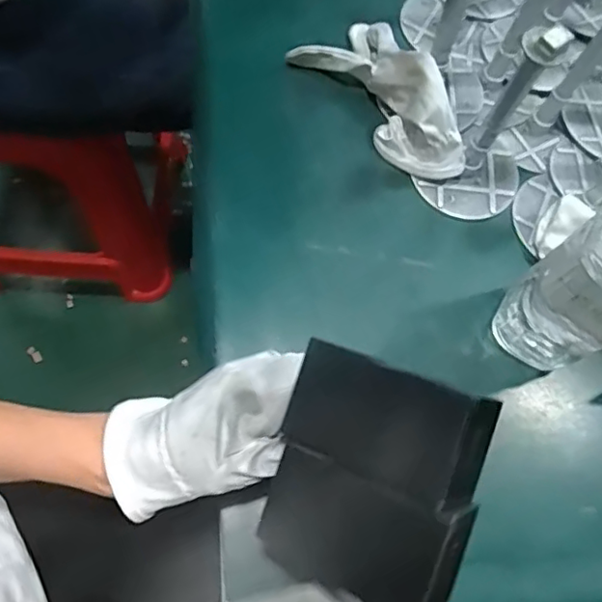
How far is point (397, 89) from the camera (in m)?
0.458
